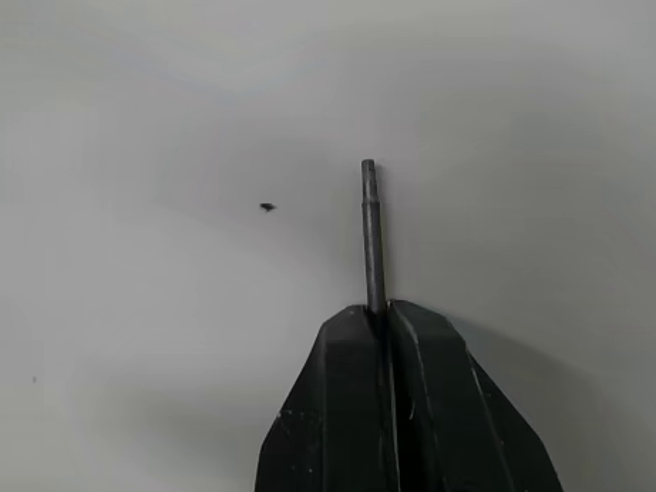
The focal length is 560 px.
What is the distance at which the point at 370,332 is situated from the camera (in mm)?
83

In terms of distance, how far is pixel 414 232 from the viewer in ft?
0.349

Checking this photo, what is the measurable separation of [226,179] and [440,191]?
0.134ft

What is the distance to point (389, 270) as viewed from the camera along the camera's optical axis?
4.19 inches

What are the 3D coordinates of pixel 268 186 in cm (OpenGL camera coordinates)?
(-1.1, 1.1, -10.9)

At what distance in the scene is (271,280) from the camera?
10.9 centimetres

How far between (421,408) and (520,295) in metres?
0.045

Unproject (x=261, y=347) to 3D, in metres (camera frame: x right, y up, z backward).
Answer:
(-0.013, -0.020, -0.108)

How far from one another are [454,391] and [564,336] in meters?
0.044

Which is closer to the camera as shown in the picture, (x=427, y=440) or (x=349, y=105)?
(x=427, y=440)

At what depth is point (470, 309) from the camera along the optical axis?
4.11 inches

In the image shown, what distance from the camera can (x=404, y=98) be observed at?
0.107 m

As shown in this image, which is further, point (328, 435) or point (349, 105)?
point (349, 105)

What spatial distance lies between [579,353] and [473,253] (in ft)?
0.087

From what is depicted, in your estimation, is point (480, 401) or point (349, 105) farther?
point (349, 105)

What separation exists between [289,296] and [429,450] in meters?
0.050

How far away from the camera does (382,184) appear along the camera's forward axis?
10.7cm

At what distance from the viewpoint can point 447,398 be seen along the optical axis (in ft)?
0.223

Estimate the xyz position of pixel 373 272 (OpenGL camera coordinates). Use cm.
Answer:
(0.8, -0.5, -10.5)

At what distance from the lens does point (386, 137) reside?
10.7 cm
